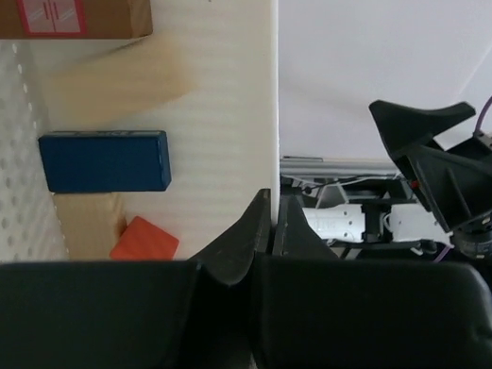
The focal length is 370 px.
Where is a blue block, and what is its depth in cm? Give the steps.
Pixel: (83, 161)
Opposite edges: (43, 162), (168, 161)
Span in pixels = sqrt((168 - 43)^2 + (162 - 161)^2) = 125 px
Physical span: about 6.6 cm
Distance = focal length * physical span / span in pixels = 370 * 6.6 / 125 = 19.5 cm
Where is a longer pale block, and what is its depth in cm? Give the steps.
Pixel: (92, 218)
Opposite edges: (61, 227), (126, 225)
Span in pixels = sqrt((126 - 61)^2 + (227 - 225)^2) = 65 px
Physical span: about 3.6 cm
Distance = focal length * physical span / span in pixels = 370 * 3.6 / 65 = 20.5 cm
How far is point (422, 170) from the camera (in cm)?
29.3
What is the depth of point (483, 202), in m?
0.304
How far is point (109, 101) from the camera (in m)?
0.187
